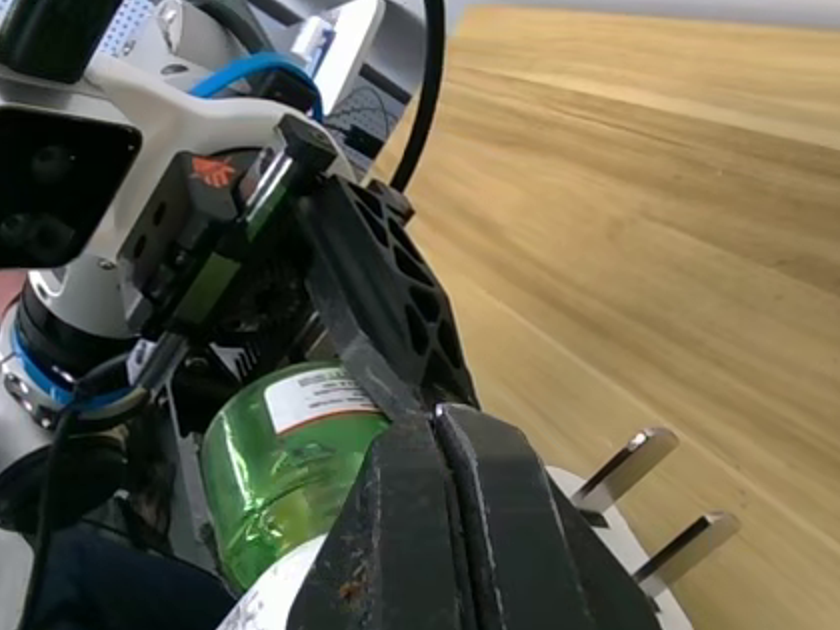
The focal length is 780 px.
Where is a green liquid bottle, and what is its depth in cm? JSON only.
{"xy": [285, 447], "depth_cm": 14.0}
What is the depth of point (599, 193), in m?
0.441
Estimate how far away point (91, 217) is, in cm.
17.1
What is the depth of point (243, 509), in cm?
13.9
